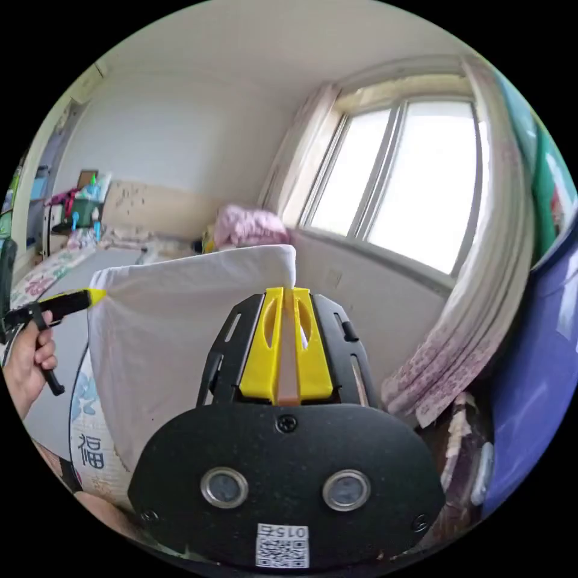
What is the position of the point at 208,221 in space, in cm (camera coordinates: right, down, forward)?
(-164.1, -149.6, 306.5)

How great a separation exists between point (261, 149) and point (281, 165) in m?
0.84

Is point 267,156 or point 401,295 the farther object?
point 267,156

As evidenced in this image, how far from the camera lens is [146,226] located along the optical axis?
251.7 cm

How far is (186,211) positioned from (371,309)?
355.7 centimetres

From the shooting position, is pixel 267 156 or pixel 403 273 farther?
pixel 267 156

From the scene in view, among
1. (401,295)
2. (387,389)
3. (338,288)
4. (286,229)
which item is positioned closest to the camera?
(387,389)

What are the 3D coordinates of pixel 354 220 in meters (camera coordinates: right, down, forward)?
(0.810, -0.944, 1.949)

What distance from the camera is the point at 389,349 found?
3.787ft

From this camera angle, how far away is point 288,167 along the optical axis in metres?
2.36

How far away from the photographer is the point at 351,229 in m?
1.99

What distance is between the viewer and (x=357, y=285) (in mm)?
1486

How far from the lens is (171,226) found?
2.77 metres

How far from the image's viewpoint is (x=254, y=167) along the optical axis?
2.93 meters

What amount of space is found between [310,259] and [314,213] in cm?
120.3

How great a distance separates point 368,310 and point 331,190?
2.10 meters

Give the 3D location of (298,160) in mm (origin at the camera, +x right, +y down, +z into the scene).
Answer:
(137, -2164, 2249)

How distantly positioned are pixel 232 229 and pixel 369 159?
2.09 metres

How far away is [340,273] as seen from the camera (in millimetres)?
1657

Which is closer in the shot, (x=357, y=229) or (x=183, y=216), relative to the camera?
(x=357, y=229)

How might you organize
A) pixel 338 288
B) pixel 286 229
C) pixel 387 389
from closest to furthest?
pixel 387 389, pixel 338 288, pixel 286 229

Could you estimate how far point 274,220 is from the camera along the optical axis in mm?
2338

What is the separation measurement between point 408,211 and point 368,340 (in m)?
1.35
